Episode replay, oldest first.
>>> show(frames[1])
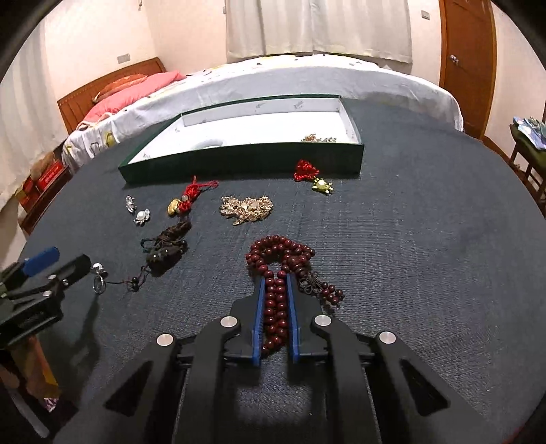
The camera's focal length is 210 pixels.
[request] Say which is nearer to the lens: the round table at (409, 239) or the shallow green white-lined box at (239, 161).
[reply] The round table
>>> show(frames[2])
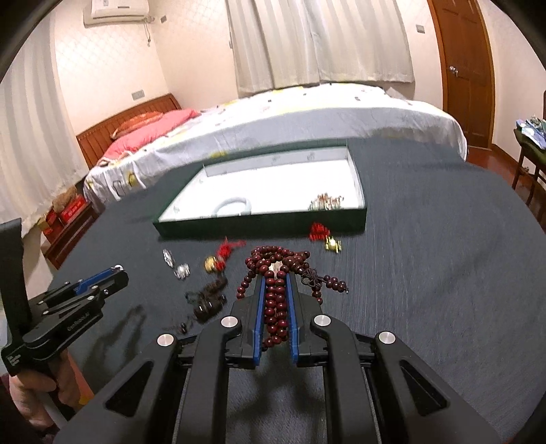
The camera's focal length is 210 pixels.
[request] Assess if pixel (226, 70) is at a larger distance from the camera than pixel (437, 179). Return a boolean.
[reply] True
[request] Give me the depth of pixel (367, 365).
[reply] 0.060 metres
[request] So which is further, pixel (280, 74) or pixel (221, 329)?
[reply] Pixel (280, 74)
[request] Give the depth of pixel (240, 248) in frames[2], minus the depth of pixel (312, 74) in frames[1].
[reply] -0.185 metres
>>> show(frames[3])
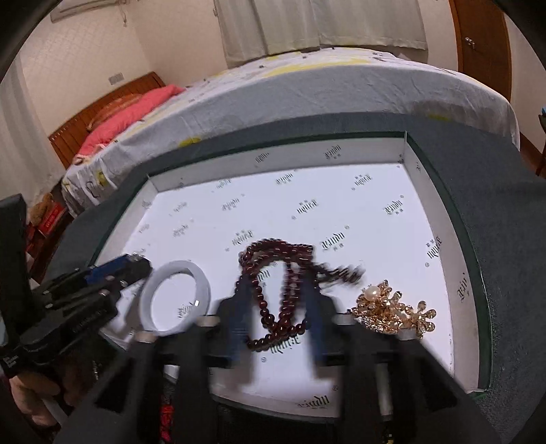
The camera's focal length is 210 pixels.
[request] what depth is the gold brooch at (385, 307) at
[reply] 0.097 metres
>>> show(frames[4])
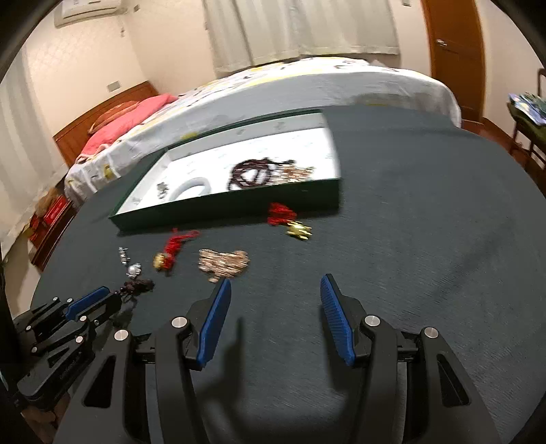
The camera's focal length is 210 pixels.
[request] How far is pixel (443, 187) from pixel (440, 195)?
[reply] 0.018 metres
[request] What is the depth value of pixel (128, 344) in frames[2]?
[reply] 0.177 metres
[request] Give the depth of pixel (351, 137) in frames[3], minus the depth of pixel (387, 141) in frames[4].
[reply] -0.080 metres
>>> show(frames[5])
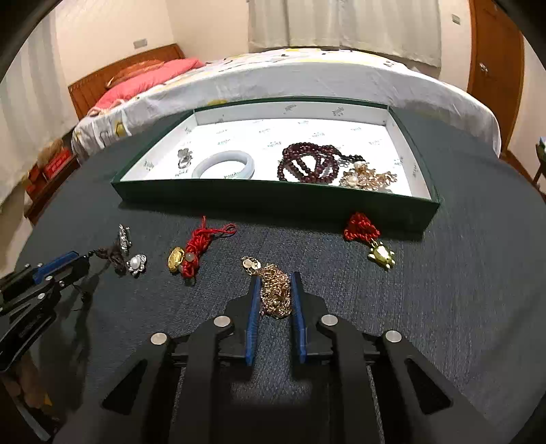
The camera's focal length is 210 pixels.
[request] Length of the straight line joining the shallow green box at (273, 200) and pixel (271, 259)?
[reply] 0.042 metres
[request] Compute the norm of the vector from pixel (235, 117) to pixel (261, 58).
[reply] 0.826 metres
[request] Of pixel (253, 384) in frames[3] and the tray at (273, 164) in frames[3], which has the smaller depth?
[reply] Pixel (253, 384) in frames[3]
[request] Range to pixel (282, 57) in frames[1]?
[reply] 1.173 metres
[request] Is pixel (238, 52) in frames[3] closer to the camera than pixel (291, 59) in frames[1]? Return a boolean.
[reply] False
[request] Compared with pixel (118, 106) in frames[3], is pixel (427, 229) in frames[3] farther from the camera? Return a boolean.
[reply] False
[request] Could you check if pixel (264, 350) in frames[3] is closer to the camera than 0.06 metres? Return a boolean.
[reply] False
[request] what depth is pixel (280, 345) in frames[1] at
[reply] 0.104 metres
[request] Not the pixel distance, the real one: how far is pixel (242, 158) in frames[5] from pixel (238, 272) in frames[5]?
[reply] 0.133 metres
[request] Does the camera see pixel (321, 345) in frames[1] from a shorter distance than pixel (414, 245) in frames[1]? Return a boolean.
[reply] True
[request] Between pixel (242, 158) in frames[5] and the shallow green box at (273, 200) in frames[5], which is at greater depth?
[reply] Pixel (242, 158) in frames[5]
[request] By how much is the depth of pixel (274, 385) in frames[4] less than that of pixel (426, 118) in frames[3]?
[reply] 0.159 metres
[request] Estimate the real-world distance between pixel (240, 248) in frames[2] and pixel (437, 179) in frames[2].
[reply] 0.349 metres
